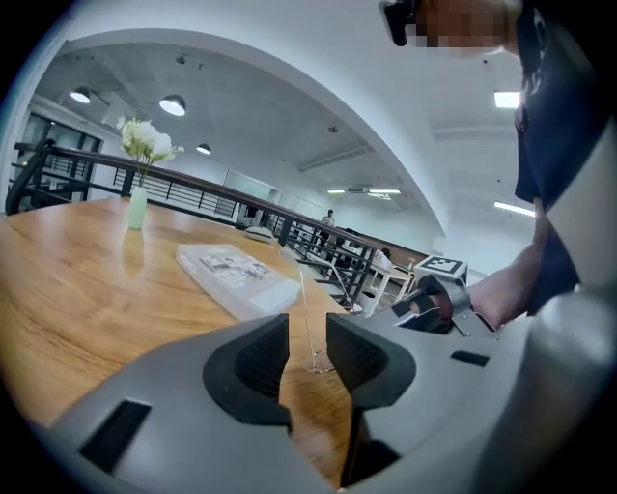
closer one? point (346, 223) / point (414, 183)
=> Point (414, 183).
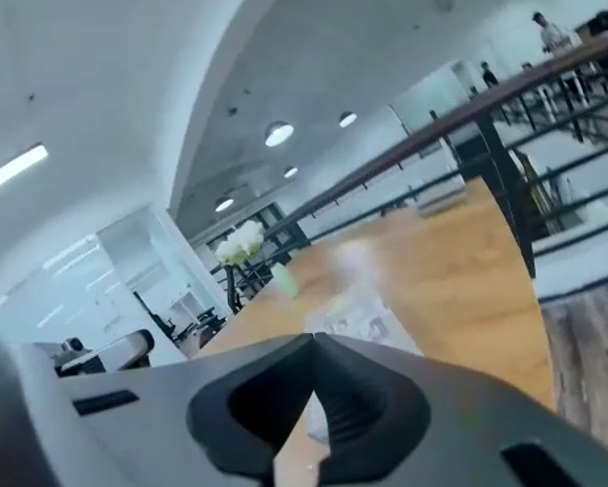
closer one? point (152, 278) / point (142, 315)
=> Point (142, 315).
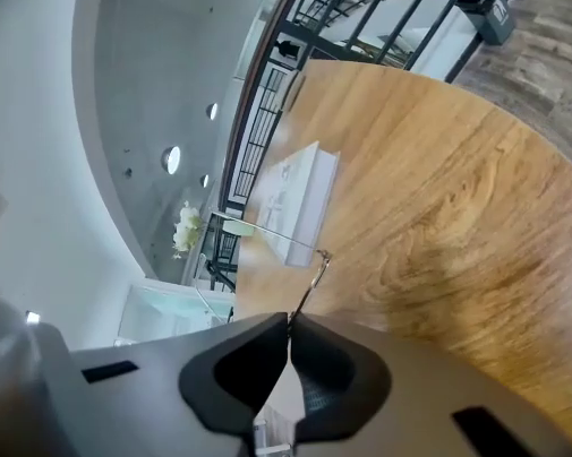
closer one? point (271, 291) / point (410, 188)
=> Point (410, 188).
